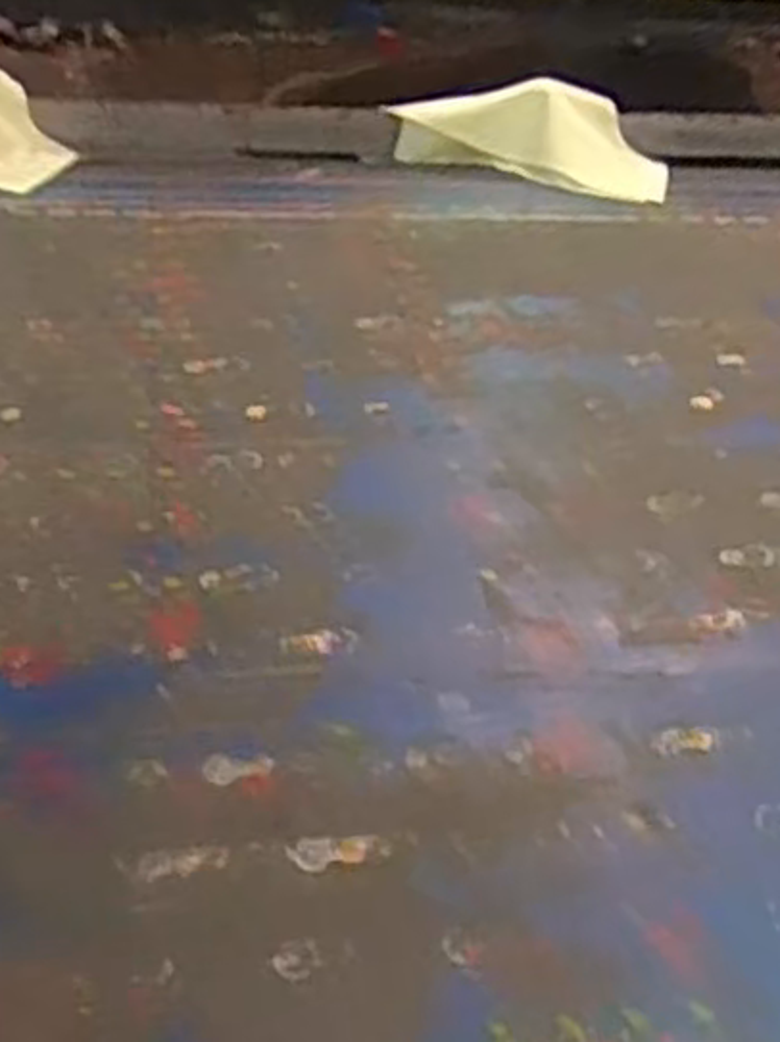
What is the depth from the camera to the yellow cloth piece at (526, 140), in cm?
112.6
